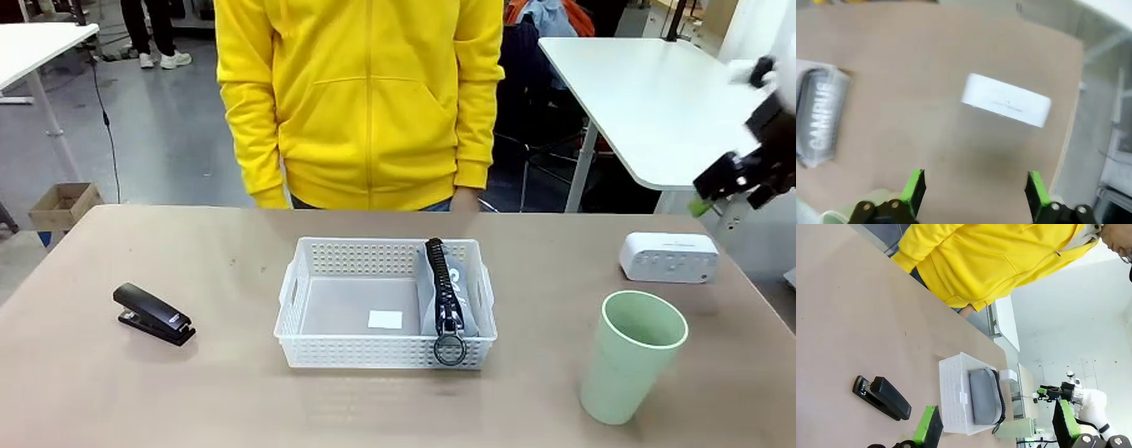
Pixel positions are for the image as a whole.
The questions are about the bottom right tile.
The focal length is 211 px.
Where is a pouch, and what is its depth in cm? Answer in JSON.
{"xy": [985, 396], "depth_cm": 65.7}
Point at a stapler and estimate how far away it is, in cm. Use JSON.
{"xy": [883, 397], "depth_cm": 29.9}
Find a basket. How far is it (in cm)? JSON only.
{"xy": [950, 393], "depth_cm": 52.4}
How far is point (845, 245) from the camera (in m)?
0.32
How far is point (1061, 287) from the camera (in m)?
2.53
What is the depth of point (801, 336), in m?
0.22
